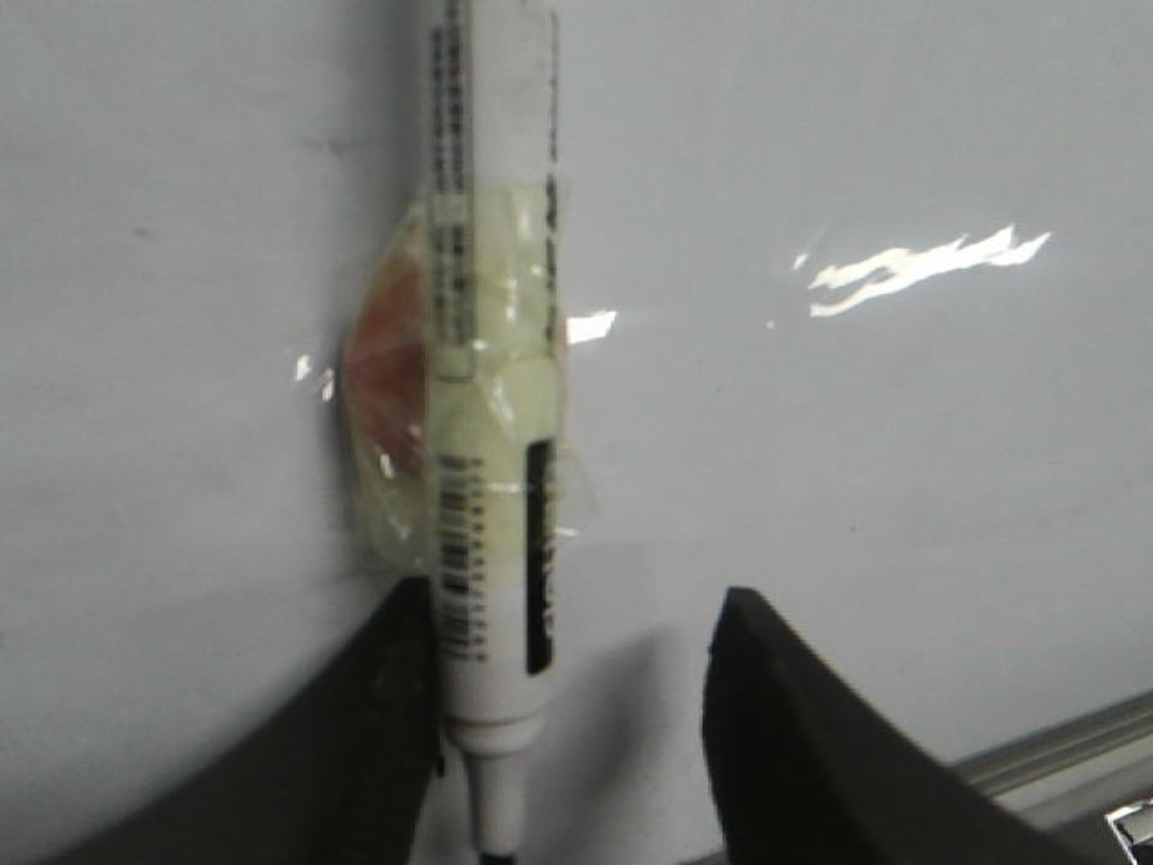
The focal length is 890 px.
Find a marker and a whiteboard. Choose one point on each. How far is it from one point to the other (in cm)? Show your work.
Marker: at (490, 49), depth ~ 9.7 cm
Whiteboard: at (862, 395), depth ~ 14.3 cm
Difference in the image plane ~ 6.6 cm
Depth difference = 14.3 - 9.7 = 4.6 cm
Total distance = sqrt(difference in the image plane**2 + depth difference**2) = sqrt(6.6**2 + 4.6**2) = 8.0 cm
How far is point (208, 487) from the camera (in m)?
0.111
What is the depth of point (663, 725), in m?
0.137
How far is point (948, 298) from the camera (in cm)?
14.6
